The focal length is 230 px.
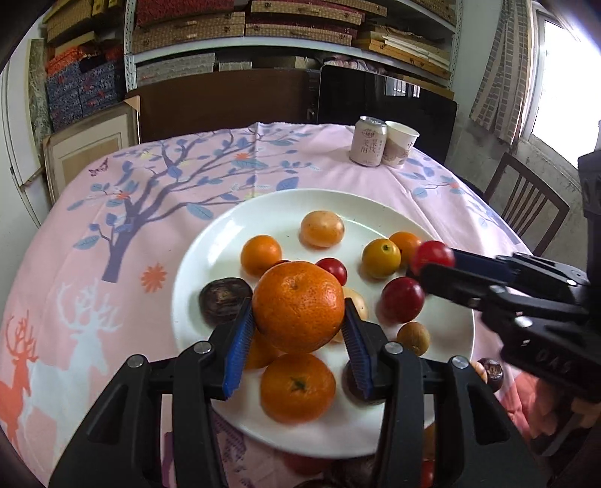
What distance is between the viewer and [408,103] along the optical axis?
0.99 meters

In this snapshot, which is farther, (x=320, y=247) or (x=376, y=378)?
(x=320, y=247)

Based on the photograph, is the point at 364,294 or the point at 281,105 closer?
the point at 364,294

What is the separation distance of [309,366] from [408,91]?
4.523 ft

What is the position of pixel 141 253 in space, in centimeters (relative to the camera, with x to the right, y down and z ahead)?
(-17.3, 0.7, 21.5)

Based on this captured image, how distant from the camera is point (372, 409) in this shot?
126mm

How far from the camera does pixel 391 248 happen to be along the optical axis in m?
0.19

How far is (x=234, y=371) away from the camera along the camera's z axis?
0.239ft

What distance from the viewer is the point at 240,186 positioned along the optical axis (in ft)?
1.06

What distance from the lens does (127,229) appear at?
0.24 m

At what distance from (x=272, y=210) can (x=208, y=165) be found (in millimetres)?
209

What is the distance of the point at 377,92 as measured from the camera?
0.93 meters

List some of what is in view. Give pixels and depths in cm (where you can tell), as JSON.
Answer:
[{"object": "orange", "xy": [299, 306], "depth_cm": 10.0}, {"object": "white plate", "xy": [210, 248], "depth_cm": 19.4}, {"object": "dark fruit", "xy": [490, 370]}]

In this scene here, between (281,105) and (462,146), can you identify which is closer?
(281,105)

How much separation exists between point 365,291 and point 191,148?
16.78 inches

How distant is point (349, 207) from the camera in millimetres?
262

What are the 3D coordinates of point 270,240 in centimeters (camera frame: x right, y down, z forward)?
(-2.2, -0.6, 18.8)

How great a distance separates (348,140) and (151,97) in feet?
3.07
